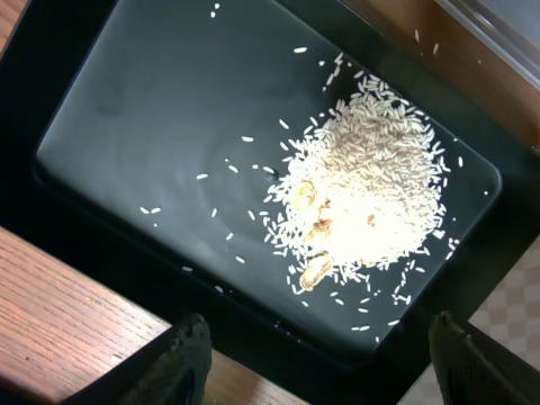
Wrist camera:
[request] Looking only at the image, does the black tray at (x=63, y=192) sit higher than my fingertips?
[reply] yes
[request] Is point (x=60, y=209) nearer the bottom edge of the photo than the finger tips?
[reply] no
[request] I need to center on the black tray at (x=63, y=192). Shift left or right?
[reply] left
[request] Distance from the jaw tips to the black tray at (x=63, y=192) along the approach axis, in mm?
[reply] 129 mm
